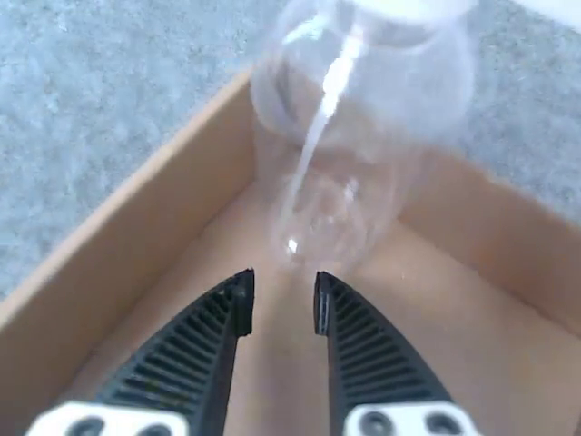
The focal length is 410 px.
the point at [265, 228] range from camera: 19.6 centimeters
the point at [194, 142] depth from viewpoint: 14.3 centimeters
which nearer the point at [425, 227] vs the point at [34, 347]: the point at [34, 347]
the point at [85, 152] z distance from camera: 21.0 centimeters
